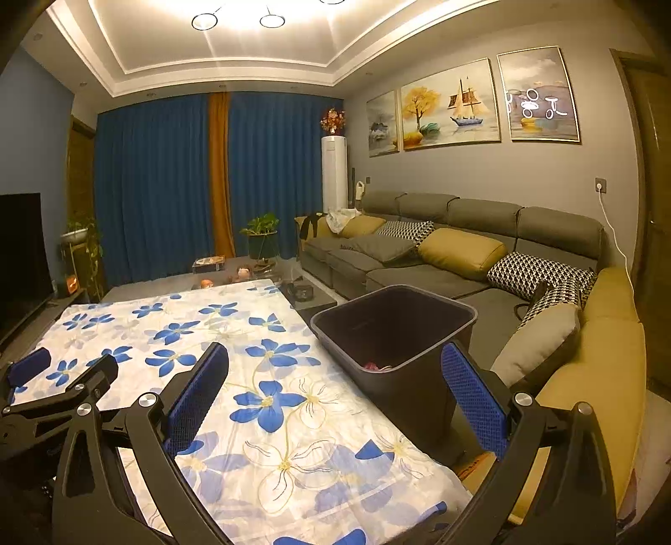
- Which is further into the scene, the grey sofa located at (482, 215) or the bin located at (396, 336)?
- The grey sofa
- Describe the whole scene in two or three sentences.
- This is a living room with a long grey and yellow sofa along the right wall, framed pictures above it and blue curtains at the back. In the foreground, a surface is covered by a white cloth with blue flowers, and a dark open bin stands beside it. Black robot grippers with blue textured pads reach in from the bottom of the view.
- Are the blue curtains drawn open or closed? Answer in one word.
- Closed
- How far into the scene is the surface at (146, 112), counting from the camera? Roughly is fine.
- 7 feet
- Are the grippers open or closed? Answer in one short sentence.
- The grippers are open.
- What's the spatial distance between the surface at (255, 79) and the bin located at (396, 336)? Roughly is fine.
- 11 feet
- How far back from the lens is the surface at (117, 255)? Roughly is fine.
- 8 feet
